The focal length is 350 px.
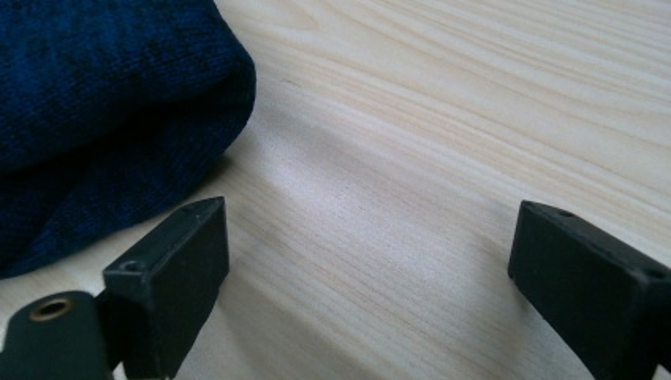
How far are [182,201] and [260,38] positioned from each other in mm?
82

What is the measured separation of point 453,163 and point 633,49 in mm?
104

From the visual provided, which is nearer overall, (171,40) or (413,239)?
(171,40)

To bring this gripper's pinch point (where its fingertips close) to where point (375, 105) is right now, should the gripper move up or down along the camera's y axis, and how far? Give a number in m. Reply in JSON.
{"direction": "up", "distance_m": 0.039}

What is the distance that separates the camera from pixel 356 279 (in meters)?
0.101

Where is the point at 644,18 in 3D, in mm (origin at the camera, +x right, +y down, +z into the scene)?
(141, -78, 156)

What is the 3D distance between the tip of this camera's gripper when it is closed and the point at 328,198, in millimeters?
12

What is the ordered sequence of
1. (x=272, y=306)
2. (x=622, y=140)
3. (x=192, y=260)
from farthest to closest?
1. (x=622, y=140)
2. (x=272, y=306)
3. (x=192, y=260)

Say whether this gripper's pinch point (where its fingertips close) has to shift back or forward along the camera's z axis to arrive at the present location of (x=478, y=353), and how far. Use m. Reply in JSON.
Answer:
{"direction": "back", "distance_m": 0.021}

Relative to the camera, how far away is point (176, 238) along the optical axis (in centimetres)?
6.4

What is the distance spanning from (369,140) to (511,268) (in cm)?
6.2

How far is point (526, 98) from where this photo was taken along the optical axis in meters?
0.134

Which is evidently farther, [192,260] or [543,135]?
[543,135]

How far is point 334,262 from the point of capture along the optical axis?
10.3cm

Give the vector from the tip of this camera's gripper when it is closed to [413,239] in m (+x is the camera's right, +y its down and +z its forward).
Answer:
(0.016, 0.009, -0.006)

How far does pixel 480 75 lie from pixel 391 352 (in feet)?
0.367

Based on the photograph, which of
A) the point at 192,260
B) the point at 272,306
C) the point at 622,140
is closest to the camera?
the point at 192,260

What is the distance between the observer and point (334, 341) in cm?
9.2

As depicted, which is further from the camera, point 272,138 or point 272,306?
point 272,138

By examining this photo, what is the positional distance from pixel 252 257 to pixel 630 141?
139 millimetres

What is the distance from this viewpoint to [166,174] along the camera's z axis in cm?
10.8

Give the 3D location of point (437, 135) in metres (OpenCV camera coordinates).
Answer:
(0.038, -0.020, 0.126)

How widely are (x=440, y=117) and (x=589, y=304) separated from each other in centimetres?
8.2

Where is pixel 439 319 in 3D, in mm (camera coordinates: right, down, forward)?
(29, 36, 95)

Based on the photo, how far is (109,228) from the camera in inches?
4.17

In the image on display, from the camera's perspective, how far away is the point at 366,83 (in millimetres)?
138

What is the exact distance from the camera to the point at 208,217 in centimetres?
7.3
